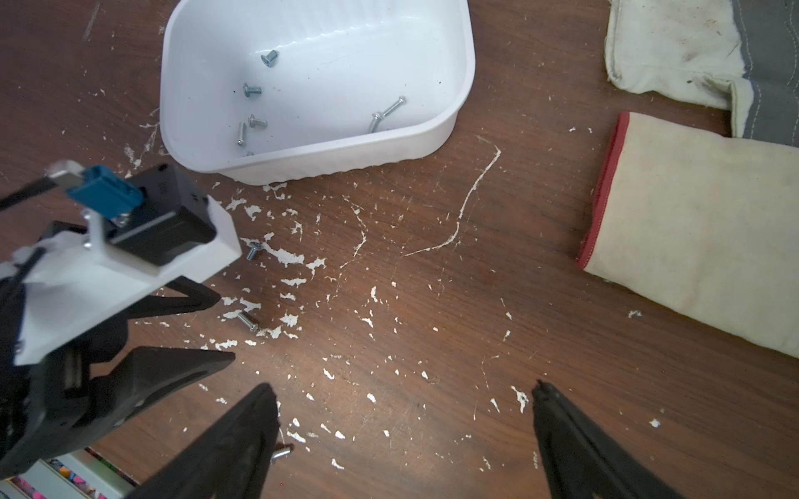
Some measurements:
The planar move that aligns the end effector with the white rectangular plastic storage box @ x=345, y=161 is 4.8 cm left and 4.1 cm up.
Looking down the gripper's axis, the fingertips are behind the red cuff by 11.8 cm.
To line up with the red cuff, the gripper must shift right.
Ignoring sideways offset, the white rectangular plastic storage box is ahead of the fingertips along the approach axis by 16.9 cm.
